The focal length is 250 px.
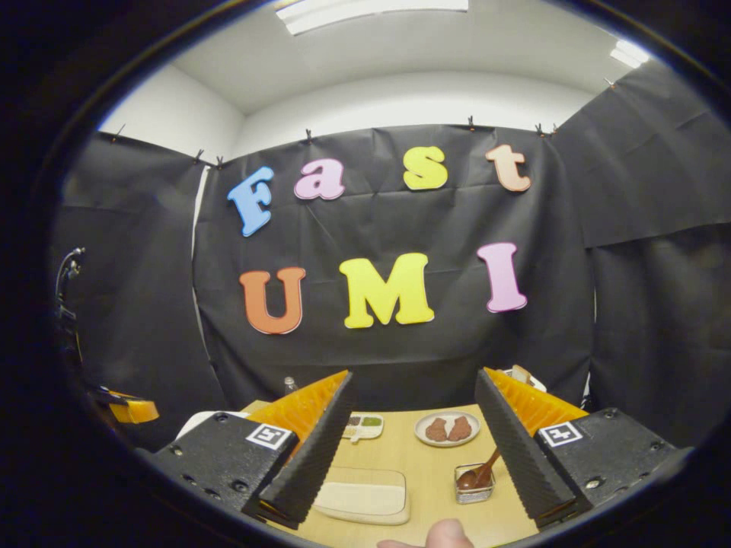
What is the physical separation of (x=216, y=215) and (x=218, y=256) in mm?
208

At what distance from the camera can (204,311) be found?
0.881 meters

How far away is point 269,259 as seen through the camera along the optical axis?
978 mm

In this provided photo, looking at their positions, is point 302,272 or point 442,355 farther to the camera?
point 302,272

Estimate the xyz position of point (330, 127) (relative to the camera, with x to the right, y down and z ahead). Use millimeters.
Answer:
(-268, -1023, 1255)

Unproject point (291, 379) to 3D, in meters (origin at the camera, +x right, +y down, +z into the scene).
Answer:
(-0.254, 0.377, 0.697)

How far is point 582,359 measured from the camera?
0.674 metres

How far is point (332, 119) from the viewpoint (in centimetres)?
129.0

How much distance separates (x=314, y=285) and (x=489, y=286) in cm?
68.4

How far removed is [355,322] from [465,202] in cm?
69.9

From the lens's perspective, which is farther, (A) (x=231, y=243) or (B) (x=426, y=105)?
(B) (x=426, y=105)

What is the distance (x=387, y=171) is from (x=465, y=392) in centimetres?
109.1

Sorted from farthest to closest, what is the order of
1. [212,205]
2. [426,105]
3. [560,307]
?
[426,105] → [212,205] → [560,307]

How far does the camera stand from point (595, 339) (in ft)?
2.117

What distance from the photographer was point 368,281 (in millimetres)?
934

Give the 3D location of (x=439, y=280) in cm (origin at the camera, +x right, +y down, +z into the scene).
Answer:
(27.6, 2.7, 88.3)

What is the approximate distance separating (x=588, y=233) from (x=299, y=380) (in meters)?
1.429

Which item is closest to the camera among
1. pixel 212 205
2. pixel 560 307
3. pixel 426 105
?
pixel 560 307

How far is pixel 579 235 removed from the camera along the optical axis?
0.739 metres

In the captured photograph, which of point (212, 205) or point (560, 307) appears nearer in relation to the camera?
point (560, 307)

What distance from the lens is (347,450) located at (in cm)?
52.4

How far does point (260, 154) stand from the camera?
98.4 centimetres

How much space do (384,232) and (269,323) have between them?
2.066 feet
